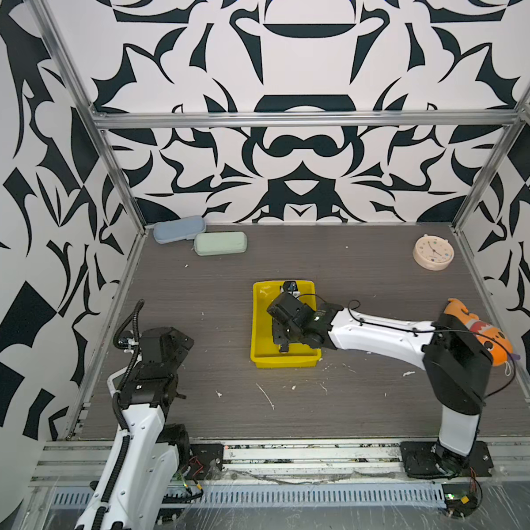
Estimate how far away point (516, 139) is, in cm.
98.0
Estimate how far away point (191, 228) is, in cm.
118.2
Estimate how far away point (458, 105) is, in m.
0.95
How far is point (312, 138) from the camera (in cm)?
101.9
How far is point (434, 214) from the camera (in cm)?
124.8
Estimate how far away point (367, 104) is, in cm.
93.7
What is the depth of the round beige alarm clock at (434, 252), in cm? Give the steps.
Actual size ≈ 13.6 cm
Edge pixels: (413, 249), (454, 256)
Size in the image = √((454 - 413)² + (256 - 249)²) = 42 px
Focal length ≈ 330 px
Distance from the camera = focal length × actual size / size in the image = 330 × 13.6 / 42 = 106.9 cm
